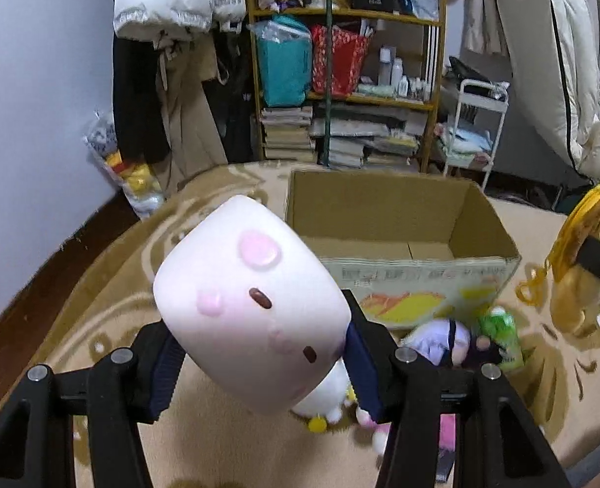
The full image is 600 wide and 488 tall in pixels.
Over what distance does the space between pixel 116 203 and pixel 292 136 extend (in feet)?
2.678

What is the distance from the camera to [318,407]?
0.777ft

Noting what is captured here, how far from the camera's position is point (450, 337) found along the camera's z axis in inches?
9.78

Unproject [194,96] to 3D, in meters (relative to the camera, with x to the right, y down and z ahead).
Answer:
(-0.370, -0.529, 0.949)

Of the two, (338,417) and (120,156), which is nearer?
(338,417)

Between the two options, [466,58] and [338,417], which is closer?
[338,417]

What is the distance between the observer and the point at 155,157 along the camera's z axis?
38.61 inches

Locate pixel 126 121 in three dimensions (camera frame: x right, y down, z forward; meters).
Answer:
(-0.579, -0.411, 0.842)

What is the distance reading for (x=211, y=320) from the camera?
0.082 m

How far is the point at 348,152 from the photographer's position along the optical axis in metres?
1.162

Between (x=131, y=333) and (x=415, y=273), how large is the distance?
320mm

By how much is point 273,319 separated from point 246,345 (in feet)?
0.037

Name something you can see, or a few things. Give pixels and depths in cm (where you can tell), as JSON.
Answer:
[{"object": "pink-white roll-shaped plush", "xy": [251, 306], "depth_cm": 8.4}, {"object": "white plush", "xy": [324, 402], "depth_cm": 23.8}, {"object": "white cart", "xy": [472, 124], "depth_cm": 101.6}, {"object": "open cardboard box", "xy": [395, 237], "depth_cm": 41.3}, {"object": "pale recliner", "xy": [562, 60]}, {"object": "green plush", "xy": [501, 335], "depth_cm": 27.8}]

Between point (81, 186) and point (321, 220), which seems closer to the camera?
point (321, 220)

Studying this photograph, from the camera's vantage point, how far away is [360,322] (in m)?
0.098

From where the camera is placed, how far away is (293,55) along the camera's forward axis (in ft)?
2.878

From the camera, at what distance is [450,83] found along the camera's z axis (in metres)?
0.845

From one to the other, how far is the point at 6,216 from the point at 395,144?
1.454 metres
